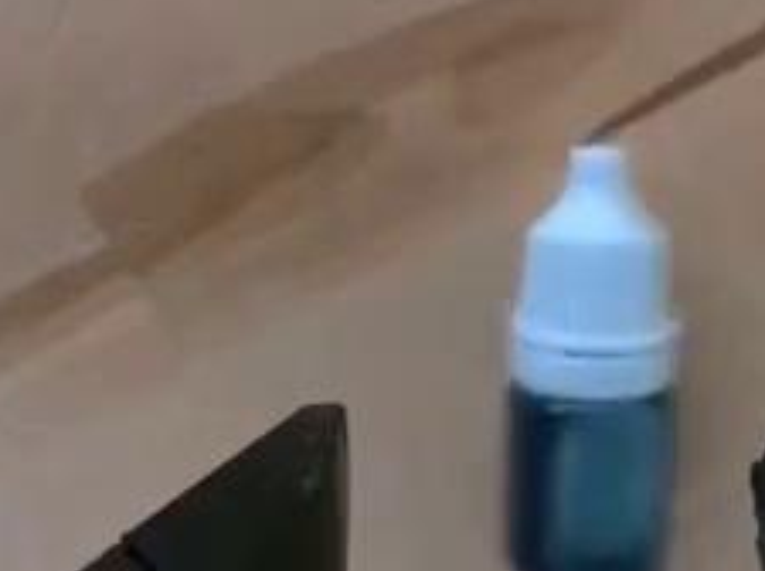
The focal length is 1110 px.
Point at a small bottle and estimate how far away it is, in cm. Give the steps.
Location: (596, 338)
Opposite edges: (512, 370), (675, 374)
Apparent size = sqrt((675 - 512)^2 + (374 - 370)^2) = 163 px
True size: about 1.7 cm
Depth = focal length * true size / apparent size = 1110 * 1.7 / 163 = 11.6 cm
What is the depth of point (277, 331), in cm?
12.8
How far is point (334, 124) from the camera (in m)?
0.122
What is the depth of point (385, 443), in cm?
13.3
